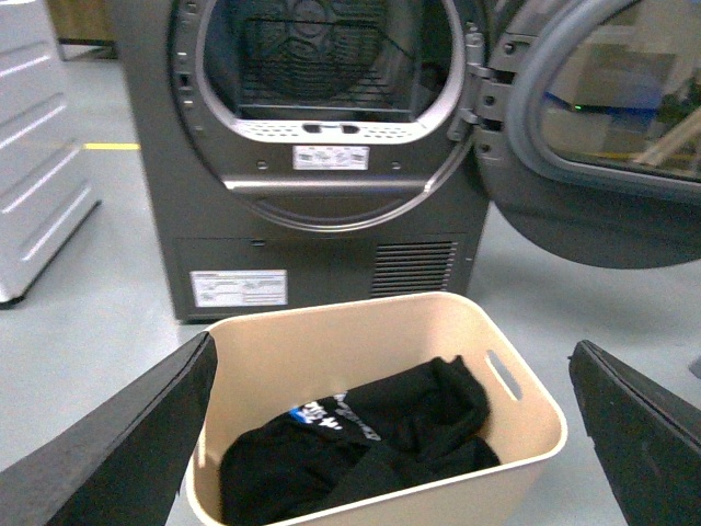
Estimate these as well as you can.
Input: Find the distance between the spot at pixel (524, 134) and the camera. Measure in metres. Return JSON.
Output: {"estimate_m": 0.658}
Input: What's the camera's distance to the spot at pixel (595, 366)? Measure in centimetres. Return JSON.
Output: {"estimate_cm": 9.0}
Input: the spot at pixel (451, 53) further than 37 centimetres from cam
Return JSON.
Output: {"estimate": true}
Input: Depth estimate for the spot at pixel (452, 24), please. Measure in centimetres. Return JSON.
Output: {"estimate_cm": 65.1}
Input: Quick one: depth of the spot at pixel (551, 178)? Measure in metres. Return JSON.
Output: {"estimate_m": 0.692}
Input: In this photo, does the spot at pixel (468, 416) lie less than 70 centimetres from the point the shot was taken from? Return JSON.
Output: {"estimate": true}
